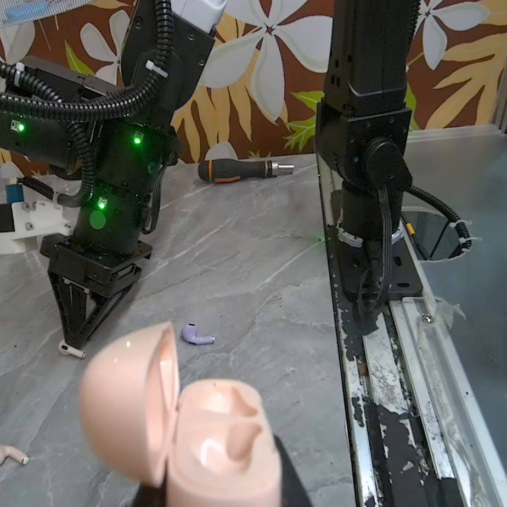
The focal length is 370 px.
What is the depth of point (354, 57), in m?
0.284
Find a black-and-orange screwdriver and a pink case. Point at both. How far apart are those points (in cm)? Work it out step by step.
Black-and-orange screwdriver: pixel (214, 169), depth ~ 59.5 cm
Pink case: pixel (232, 498), depth ~ 5.8 cm
Gap in the image plane ~ 15.7 cm
Depth gap = 59.5 - 5.8 = 53.7 cm
Distance = sqrt(gap in the image plane**2 + depth gap**2) = sqrt(15.7**2 + 53.7**2) = 55.9 cm
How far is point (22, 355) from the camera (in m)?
0.376
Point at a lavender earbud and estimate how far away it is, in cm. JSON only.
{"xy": [192, 336], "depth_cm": 35.4}
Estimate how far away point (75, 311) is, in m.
0.348
